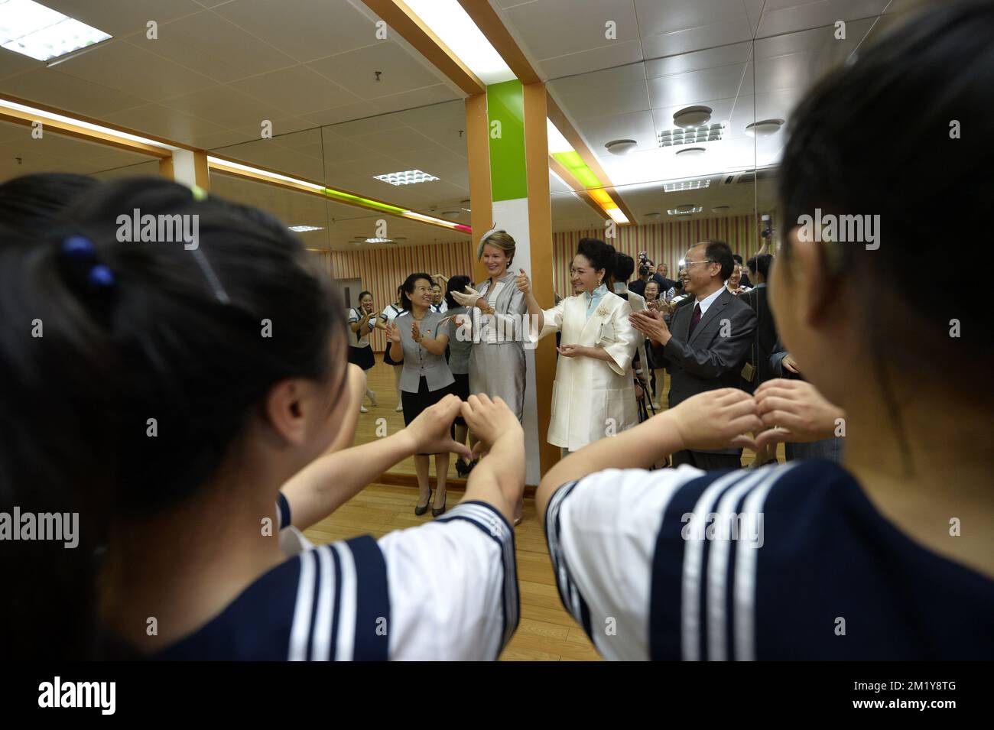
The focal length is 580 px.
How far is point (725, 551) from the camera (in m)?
0.39
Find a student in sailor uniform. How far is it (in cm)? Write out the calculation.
Pixel: (261, 452)
Endpoints: (69, 218), (459, 659)
Size in the image = sqrt((459 - 69)^2 + (659 - 218)^2) = 589 px
Actual size: about 42.0 cm
Distance = focal length * actual size / size in the image = 580 * 42.0 / 589 = 41.4 cm
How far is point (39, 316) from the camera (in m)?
0.35
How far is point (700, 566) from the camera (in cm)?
39.7
